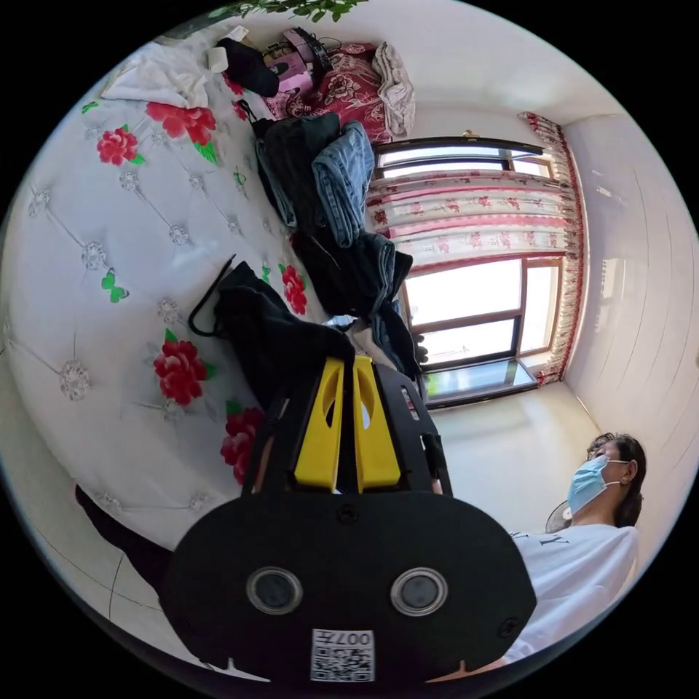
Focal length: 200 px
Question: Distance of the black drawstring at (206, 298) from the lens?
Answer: 0.34 meters.

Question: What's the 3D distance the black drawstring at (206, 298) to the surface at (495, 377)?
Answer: 3.92 meters.

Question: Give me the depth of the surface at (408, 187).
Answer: 1.76 meters.

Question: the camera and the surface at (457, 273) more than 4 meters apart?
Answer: No.

